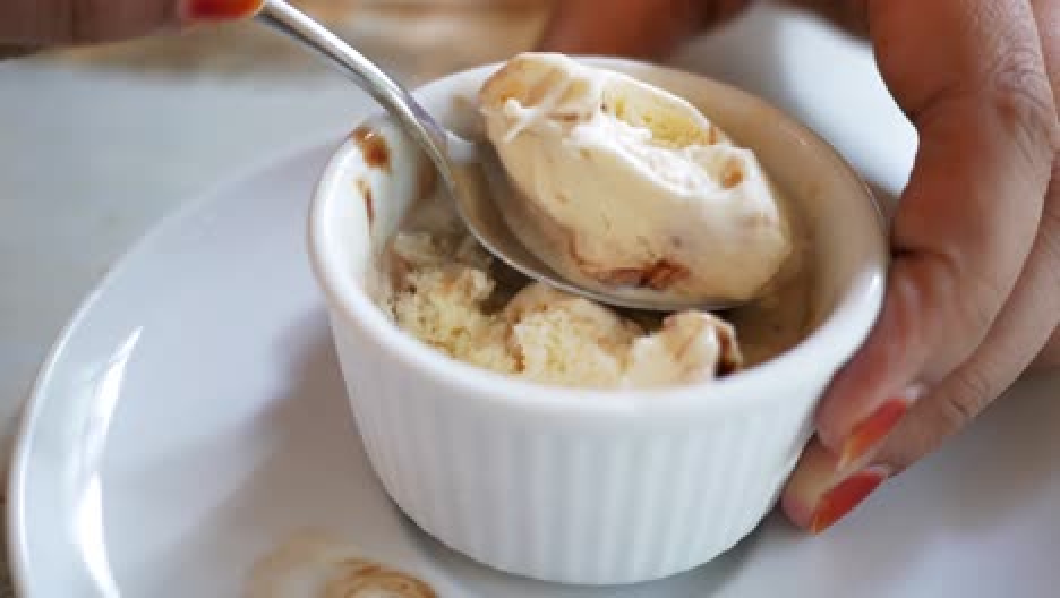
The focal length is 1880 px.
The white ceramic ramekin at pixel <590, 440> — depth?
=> 0.269 m
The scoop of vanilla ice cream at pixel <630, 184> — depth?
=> 0.290 m
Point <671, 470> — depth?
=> 0.278 m
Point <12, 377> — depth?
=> 0.351 m
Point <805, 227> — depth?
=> 0.311 m
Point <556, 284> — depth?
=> 0.301 m
